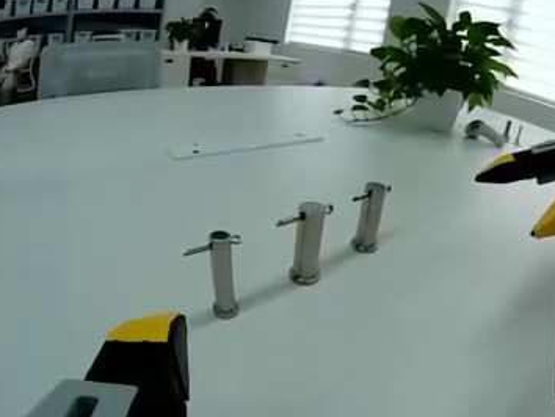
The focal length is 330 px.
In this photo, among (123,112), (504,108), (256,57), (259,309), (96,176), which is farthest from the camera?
(256,57)

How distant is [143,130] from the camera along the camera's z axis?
22.43 inches

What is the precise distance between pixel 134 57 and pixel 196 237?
0.885 metres

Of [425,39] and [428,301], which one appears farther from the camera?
[425,39]

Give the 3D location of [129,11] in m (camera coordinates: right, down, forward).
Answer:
(-2.365, -2.668, 3.876)

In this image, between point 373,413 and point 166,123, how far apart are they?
0.617 metres

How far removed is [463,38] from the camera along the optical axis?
709 millimetres

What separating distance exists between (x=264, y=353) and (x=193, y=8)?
17.756 ft

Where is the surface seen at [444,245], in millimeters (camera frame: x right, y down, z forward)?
(172, 42, 314)

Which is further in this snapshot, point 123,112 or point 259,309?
point 123,112

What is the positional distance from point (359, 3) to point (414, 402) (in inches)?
141.51

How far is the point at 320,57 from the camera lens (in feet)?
11.303

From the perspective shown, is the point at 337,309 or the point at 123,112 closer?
the point at 337,309

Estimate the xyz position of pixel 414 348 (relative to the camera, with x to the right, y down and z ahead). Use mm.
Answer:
(87, 98, 198)

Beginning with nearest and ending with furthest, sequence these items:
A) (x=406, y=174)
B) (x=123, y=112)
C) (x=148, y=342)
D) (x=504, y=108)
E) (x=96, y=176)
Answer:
(x=148, y=342) → (x=96, y=176) → (x=406, y=174) → (x=123, y=112) → (x=504, y=108)

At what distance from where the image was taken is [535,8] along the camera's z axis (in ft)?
4.923

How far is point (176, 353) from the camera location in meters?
0.093

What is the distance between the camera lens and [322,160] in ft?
1.688

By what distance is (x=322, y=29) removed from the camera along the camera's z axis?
133.19 inches

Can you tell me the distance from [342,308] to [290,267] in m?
0.059

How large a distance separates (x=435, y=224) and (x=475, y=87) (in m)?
0.583

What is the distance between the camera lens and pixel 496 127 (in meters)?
1.064

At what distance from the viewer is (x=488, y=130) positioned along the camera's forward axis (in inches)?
30.65
